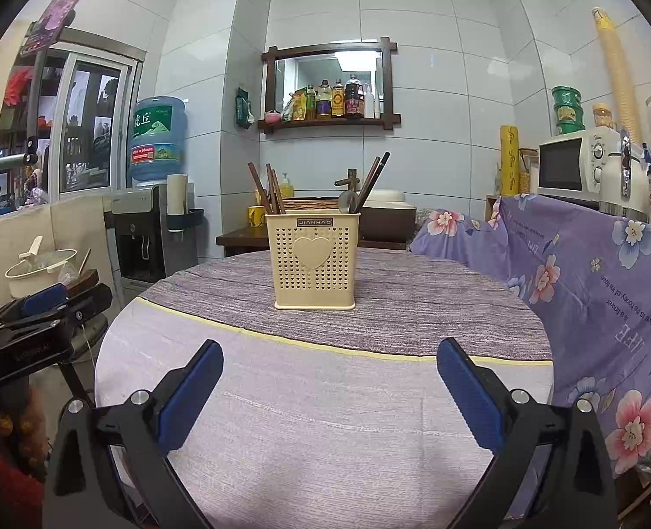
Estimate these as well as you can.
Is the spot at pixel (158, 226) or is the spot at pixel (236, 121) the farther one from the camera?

the spot at pixel (236, 121)

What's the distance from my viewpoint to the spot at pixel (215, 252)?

1205 mm

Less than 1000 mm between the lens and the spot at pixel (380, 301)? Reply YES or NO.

YES

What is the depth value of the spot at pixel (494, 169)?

1196 mm

